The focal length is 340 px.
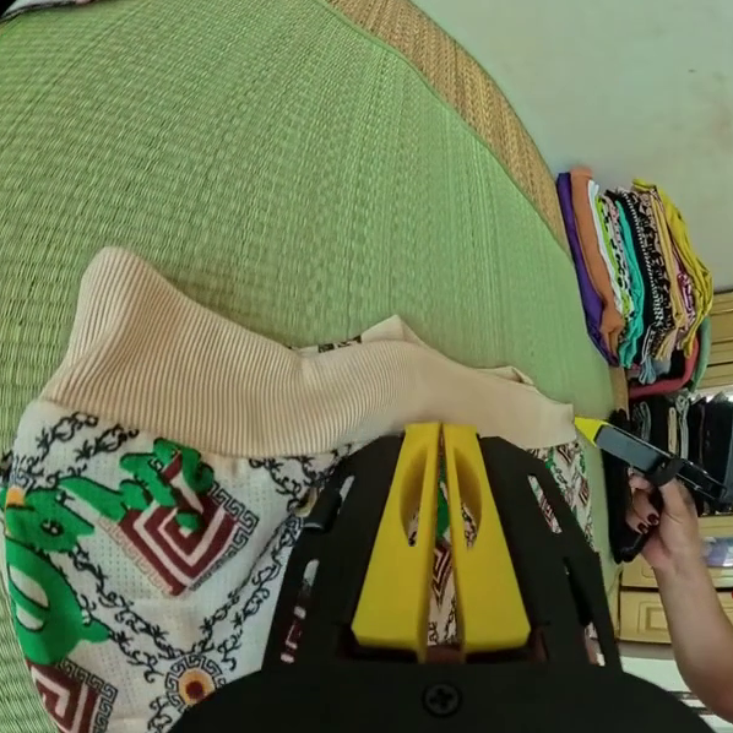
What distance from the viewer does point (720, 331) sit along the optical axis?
4.652 ft

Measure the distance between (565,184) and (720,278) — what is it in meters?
1.457

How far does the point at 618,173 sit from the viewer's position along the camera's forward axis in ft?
3.225

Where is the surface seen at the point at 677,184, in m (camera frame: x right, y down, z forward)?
(1.147, -0.823, 0.918)

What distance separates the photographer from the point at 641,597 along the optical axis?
4.947 feet

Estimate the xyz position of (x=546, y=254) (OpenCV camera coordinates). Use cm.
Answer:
(39.4, -27.5, 70.9)

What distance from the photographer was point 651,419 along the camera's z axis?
1.312 meters

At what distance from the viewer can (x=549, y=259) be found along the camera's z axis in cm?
72.9

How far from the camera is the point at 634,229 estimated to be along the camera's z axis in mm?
864

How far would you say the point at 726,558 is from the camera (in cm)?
112.5

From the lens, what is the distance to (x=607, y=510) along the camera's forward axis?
0.728 metres

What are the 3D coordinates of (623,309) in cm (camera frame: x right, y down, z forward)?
(74.5, -20.8, 84.2)

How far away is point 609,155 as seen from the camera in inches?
36.21
